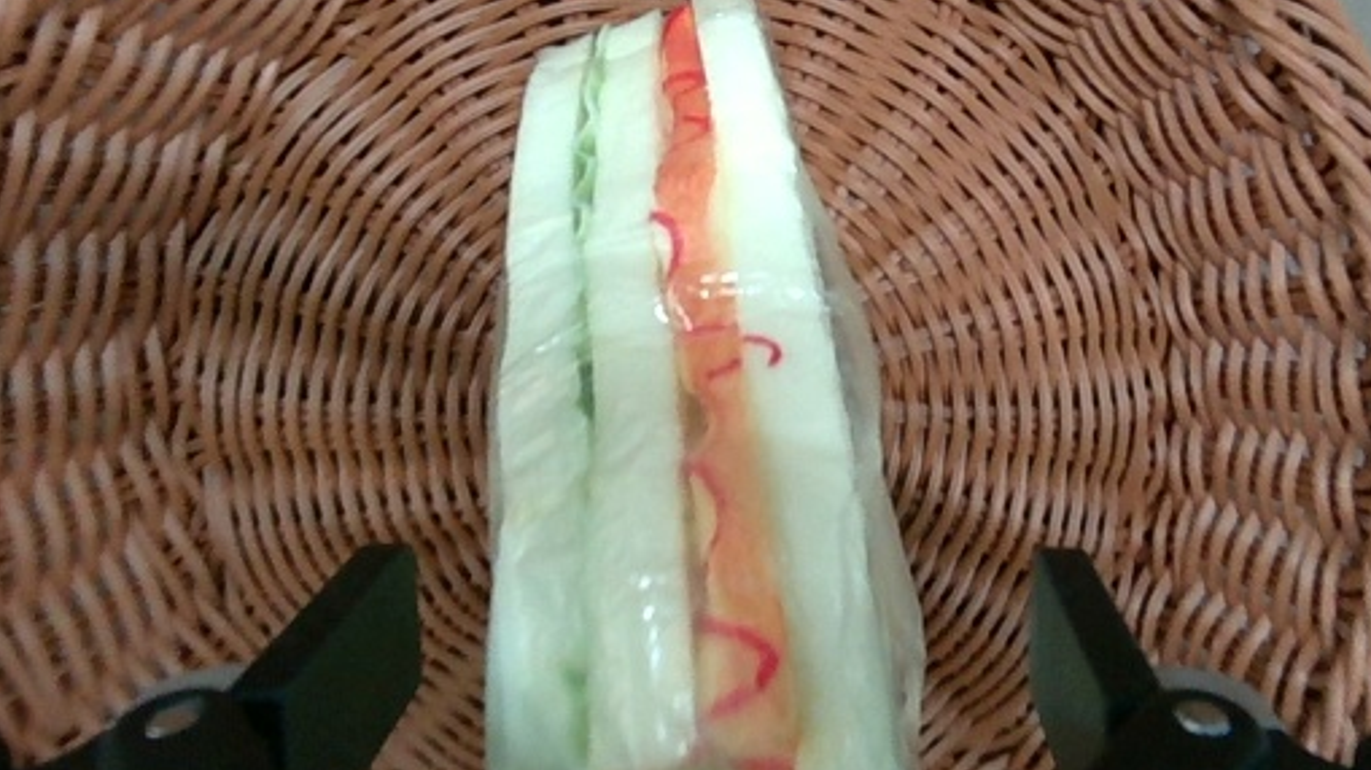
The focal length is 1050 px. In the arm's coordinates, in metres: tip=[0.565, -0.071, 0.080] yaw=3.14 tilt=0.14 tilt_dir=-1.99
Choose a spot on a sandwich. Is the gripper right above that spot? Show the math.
Sandwich: pixel (696, 434)
Going straight down, the gripper lands at: (732, 566)
Gap right in the image: about -0.004 m
Gap up in the image: about 0.026 m
Image right, in the arm's axes = (cos(yaw), sin(yaw)) = (cos(3.14), sin(3.14)) = (-1.000, 0.002)
Image up, in the arm's axes = (-sin(yaw), cos(yaw)) = (-0.002, -1.000)
Move = gap right * image right + gap up * image up = -0.004 * (-1.000, 0.002) + 0.026 * (-0.002, -1.000) = (0.004, -0.026) m
Goal = tip + move = (0.565, -0.071) + (0.004, -0.026) = (0.569, -0.097) m
Length of the move = sqrt(0.004^2 + (-0.026)^2) = 0.026 m
Lined up (within 0.02 m)? 0.026 >= 0.02, so no
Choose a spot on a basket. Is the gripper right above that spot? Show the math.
Basket: pixel (1154, 246)
Going straight down, the gripper lands at: (732, 566)
Gap right in the image: about 0.092 m
Gap up in the image: about 0.045 m
Image right, in the arm's axes = (cos(yaw), sin(yaw)) = (cos(3.14), sin(3.14)) = (-1.000, 0.002)
Image up, in the arm's axes = (-sin(yaw), cos(yaw)) = (-0.002, -1.000)
Move = gap right * image right + gap up * image up = 0.092 * (-1.000, 0.002) + 0.045 * (-0.002, -1.000) = (-0.092, -0.045) m
Goal = tip + move = (0.565, -0.071) + (-0.092, -0.045) = (0.473, -0.116) m
Length of the move = sqrt((-0.092)^2 + (-0.045)^2) = 0.102 m
Lined up (within 0.02 m)? 0.102 >= 0.02, so no
